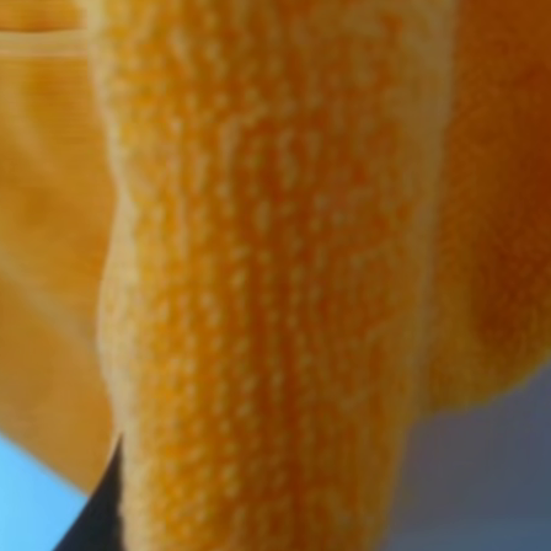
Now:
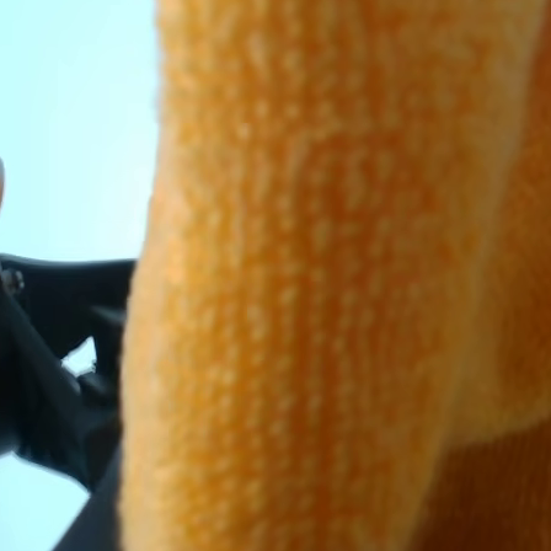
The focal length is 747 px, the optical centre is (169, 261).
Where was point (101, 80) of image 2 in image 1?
out of view
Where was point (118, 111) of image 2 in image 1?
out of view
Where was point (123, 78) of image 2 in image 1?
out of view
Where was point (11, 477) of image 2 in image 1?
out of view
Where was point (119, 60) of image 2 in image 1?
out of view
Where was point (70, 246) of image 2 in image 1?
out of view
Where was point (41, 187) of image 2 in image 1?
out of view
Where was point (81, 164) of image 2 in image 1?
out of view
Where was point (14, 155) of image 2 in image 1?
out of view
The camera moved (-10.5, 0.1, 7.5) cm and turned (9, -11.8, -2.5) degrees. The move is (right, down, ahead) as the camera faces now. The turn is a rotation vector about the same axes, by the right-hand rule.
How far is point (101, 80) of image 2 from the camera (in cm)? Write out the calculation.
Same point in image 1: out of view, so can't triangulate
Estimated depth ≈ 34.6 cm
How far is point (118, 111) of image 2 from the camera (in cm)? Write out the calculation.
Same point in image 1: out of view, so can't triangulate
Estimated depth ≈ 33.6 cm
